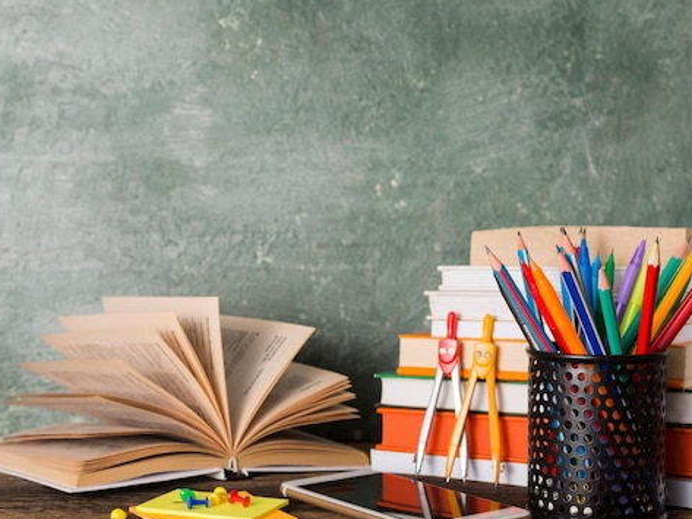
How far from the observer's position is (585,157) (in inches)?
53.6

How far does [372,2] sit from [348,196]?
0.26m

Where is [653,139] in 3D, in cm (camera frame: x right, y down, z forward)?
(41, -16, 135)

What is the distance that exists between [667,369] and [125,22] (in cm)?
85

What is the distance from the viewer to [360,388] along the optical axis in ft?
4.56

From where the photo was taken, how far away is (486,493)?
3.31ft

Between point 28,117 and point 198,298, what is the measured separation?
42 centimetres

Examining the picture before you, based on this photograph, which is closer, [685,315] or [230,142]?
[685,315]

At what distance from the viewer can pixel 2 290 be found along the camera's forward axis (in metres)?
1.40

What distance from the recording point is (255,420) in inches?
44.5

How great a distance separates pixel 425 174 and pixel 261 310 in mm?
287

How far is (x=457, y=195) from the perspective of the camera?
4.53 feet

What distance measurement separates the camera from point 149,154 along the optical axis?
1.40 meters

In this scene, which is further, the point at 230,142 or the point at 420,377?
the point at 230,142

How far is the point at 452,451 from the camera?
1050 mm

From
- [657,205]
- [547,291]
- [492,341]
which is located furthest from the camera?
[657,205]

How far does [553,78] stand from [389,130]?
9.0 inches

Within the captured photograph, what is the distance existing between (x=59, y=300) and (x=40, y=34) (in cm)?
36

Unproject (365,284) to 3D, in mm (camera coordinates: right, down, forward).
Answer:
(26, 34, 1394)

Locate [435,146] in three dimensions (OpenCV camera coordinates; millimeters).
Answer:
(120, -151, 1379)

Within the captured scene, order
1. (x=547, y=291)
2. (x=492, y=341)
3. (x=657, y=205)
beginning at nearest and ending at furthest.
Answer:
(x=547, y=291) < (x=492, y=341) < (x=657, y=205)

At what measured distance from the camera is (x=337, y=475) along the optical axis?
1.04 m

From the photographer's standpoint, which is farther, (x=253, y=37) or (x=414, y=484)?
(x=253, y=37)
